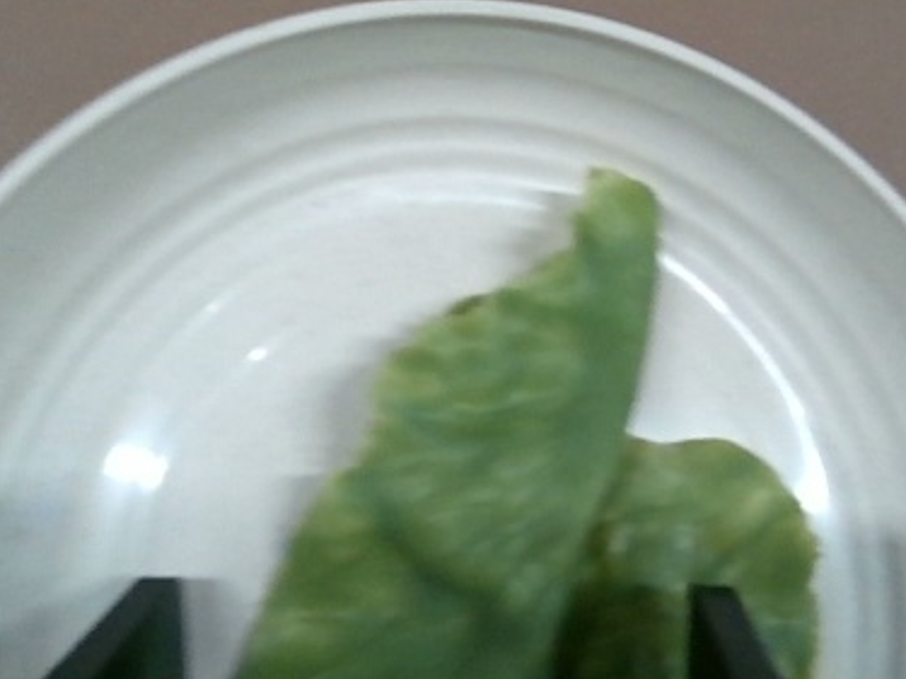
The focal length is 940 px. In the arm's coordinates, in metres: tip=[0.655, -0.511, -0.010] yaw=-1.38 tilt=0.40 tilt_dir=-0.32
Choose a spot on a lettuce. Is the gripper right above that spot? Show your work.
Lettuce: at (527, 600)
Going straight down, the gripper lands at: (439, 637)
Gap right in the picture ≈ 0.011 m
Gap up in the picture ≈ 0.007 m
Picture right, in the arm's axes = (cos(yaw), sin(yaw)) = (cos(-1.38), sin(-1.38)) = (0.190, -0.982)
Picture up, in the arm's axes = (-sin(yaw), cos(yaw)) = (0.982, 0.190)
Move = gap right × picture right + gap up × picture up = 0.011 × (0.190, -0.982) + 0.007 × (0.982, 0.190) = (0.009, -0.009) m
New position = tip + move = (0.655, -0.511) + (0.009, -0.009) = (0.664, -0.520) m
Length of the move = √(0.009² + (-0.009)²) = 0.013 m
Lined up (within 0.02 m)? 0.013 < 0.02, so yes
